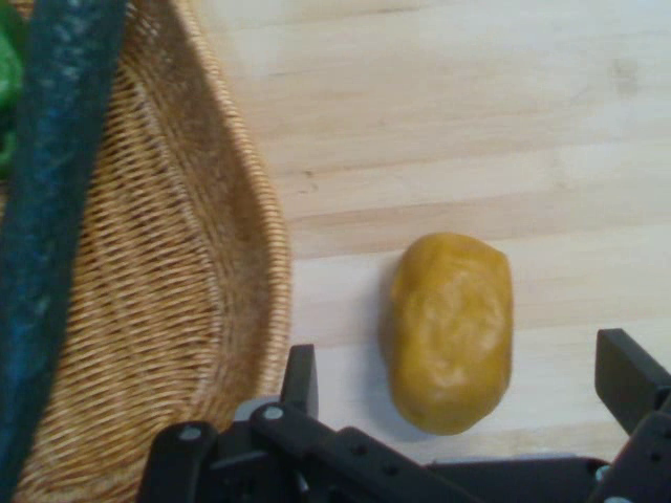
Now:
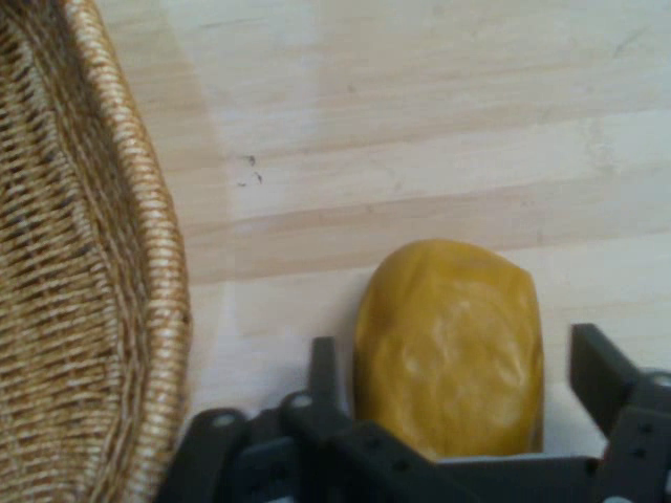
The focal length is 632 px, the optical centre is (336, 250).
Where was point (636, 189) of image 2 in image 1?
[582, 199]
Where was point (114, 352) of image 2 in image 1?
[216, 309]
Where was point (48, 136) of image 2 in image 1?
[162, 154]
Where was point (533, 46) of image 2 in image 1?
[511, 96]
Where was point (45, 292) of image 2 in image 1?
[163, 267]
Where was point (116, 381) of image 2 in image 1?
[218, 329]
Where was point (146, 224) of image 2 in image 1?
[265, 218]
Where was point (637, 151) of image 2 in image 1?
[583, 173]
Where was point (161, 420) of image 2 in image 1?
[281, 338]
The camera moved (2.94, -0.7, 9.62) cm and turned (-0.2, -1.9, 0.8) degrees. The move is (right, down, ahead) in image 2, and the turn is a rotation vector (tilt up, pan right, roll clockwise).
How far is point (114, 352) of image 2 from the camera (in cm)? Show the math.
Same point in image 1: (216, 309)
Lens distortion: small
Without the rotation = (216, 309) rotated by (0.2, 1.9, -0.8) degrees = (238, 308)
Parallax in x = 238 − 114 = 124 px
Pixels from centre = 238 − 336 = -98 px
Depth = (focal length × move right − pixels from centre × move ahead) ÷ parallax = (632 × 2.94 − (-98) × 9.62) ÷ 124 = (1858.08 − (-942.76)) ÷ 124 = 2800.84 ÷ 124 = 22.6 cm
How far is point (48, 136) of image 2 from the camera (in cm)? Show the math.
Same point in image 1: (162, 154)
Lens distortion: small
Without the rotation = (162, 154) rotated by (0.2, 1.9, -0.8) degrees = (183, 155)
Parallax in x = 183 − 48 = 135 px
Pixels from centre = 183 − 336 = -153 px
Depth = (focal length × move right − pixels from centre × move ahead) ÷ parallax = (632 × 2.94 − (-153) × 9.62) ÷ 135 = (1858.08 − (-1471.86)) ÷ 135 = 3329.94 ÷ 135 = 24.7 cm
